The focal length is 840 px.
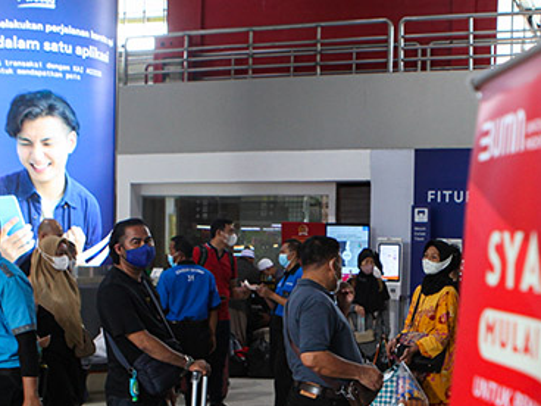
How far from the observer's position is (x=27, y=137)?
8.54 meters

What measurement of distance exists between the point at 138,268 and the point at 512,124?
3.15 m

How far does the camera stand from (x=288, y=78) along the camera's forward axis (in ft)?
43.6

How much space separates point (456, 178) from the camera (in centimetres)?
1202

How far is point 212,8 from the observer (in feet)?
58.4

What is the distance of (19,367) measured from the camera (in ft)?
14.5

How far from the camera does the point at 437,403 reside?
4703 mm

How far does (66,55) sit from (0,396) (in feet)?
16.2

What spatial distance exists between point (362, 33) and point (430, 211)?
17.1 ft

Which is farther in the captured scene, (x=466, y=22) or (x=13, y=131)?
(x=466, y=22)

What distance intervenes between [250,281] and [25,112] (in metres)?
4.08

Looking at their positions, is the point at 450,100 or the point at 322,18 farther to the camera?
the point at 322,18

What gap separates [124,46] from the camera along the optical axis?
14.9 metres

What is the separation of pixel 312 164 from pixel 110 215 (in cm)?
470

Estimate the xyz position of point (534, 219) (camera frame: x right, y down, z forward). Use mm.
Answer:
(444, 26, 1368)

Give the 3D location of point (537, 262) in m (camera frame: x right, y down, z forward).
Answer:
(0.44, 0.10, 1.34)

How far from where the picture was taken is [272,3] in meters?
17.1

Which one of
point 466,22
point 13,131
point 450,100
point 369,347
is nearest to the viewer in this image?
point 13,131

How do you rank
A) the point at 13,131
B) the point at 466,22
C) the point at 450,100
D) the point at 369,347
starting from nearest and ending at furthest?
the point at 13,131
the point at 369,347
the point at 450,100
the point at 466,22

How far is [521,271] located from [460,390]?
12.7 inches

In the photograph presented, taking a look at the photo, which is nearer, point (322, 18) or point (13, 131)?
point (13, 131)

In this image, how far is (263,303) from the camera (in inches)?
436

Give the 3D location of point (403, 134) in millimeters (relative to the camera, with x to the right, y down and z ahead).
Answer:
(1980, -1019, 12410)
